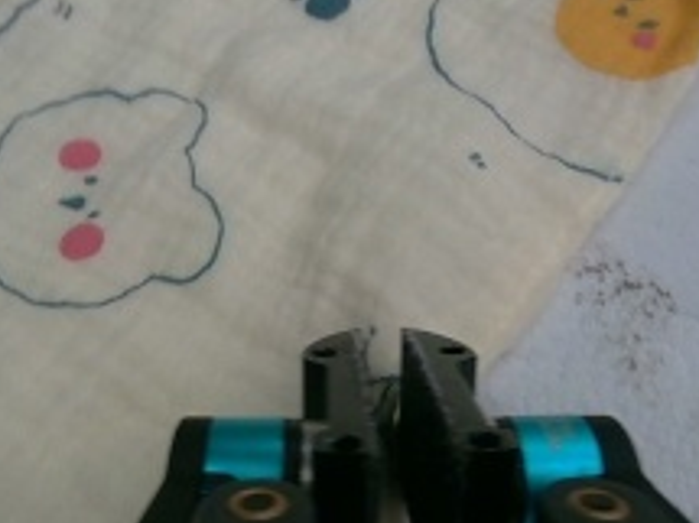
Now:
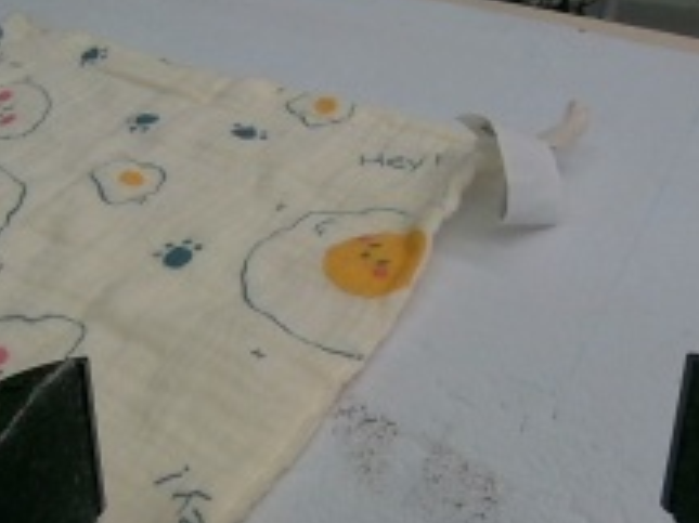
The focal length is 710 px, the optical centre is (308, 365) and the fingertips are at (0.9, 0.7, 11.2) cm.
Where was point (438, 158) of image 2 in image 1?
out of view
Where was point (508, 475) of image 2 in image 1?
out of view
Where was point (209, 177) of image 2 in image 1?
out of view
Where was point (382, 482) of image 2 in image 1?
[655, 388]
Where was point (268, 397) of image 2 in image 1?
[493, 232]
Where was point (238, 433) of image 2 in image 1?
[451, 285]
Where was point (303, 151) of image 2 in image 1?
out of view
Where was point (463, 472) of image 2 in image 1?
out of view
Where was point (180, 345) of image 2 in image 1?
[355, 140]
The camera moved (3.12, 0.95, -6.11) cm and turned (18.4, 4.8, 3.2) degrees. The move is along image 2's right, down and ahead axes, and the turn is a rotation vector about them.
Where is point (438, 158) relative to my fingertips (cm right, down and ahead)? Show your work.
Match in image 1: out of view, so can't triangulate
Estimated depth ~ 28.2 cm
Right of the camera = (x - centre x) * depth / focal length = (438 - 308) * 28.2 / 710 = 5.2 cm
Down from the camera = (y - centre y) * depth / focal length = (158 - 365) * 28.2 / 710 = -8.2 cm
From the fingertips = (right, down, depth) - fingertips = (5.2, -8.2, 28.2) - (0.9, 0.7, 11.2) = (4.3, -8.9, 17.0) cm
Would closing now pinch that exact spot? no
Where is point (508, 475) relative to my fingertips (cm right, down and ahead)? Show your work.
Match in image 1: out of view, so can't triangulate
Estimated depth ~ 17.6 cm
Right of the camera = (x - centre x) * depth / focal length = (508 - 308) * 17.6 / 710 = 5.0 cm
Down from the camera = (y - centre y) * depth / focal length = (475 - 365) * 17.6 / 710 = 2.7 cm
From the fingertips = (right, down, depth) - fingertips = (5.0, 2.7, 17.6) - (0.9, 0.7, 11.2) = (4.1, 2.0, 6.4) cm
Would closing now pinch that exact spot? no
